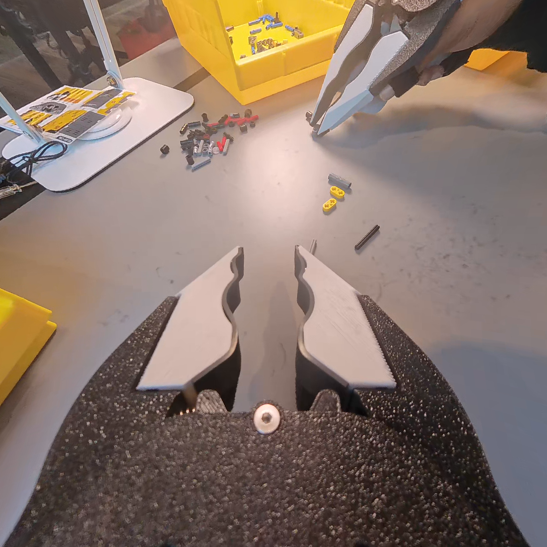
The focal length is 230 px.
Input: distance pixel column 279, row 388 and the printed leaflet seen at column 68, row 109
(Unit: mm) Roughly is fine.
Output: 480
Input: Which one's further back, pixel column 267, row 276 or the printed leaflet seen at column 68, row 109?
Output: printed leaflet seen at column 68, row 109
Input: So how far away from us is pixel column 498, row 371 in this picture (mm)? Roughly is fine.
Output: 146
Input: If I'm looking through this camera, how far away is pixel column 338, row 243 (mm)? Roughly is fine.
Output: 201
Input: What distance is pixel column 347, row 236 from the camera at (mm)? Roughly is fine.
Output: 204
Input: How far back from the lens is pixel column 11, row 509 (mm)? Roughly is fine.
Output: 132
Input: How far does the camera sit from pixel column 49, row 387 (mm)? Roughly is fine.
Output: 162
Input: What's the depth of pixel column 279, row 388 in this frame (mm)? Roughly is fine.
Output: 152
